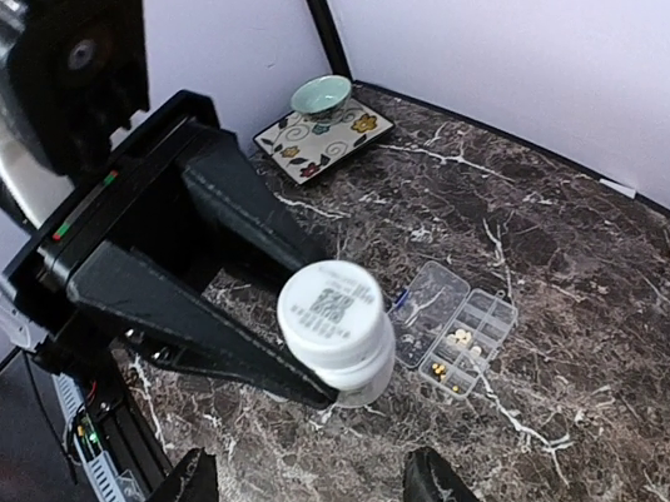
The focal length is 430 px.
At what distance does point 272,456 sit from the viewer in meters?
0.46

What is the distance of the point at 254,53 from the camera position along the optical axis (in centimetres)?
77.2

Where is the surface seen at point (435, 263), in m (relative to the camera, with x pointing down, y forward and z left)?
(0.016, 0.560, -0.133)

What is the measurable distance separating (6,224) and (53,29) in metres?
0.75

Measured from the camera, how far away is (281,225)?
12.9 centimetres

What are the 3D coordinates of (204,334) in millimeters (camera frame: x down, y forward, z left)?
(22, 109, 34)

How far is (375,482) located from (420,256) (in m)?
0.30

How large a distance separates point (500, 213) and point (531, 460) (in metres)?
0.34

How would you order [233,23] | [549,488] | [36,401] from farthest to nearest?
[233,23] → [36,401] → [549,488]

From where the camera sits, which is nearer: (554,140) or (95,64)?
(95,64)

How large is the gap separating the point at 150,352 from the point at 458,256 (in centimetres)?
47.9

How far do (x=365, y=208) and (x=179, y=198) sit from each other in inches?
20.78

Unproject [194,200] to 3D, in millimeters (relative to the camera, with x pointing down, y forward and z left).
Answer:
(-17, 139, 47)

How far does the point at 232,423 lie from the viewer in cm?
49.7

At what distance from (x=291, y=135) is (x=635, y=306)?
25.65 inches

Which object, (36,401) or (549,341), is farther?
(36,401)

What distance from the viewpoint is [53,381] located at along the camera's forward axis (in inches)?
24.01

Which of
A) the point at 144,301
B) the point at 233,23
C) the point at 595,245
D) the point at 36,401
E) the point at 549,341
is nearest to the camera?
the point at 144,301

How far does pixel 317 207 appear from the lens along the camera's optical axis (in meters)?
0.69

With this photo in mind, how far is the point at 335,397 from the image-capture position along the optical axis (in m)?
0.12

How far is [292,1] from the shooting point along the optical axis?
0.77 meters

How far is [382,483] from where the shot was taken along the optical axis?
0.41 metres
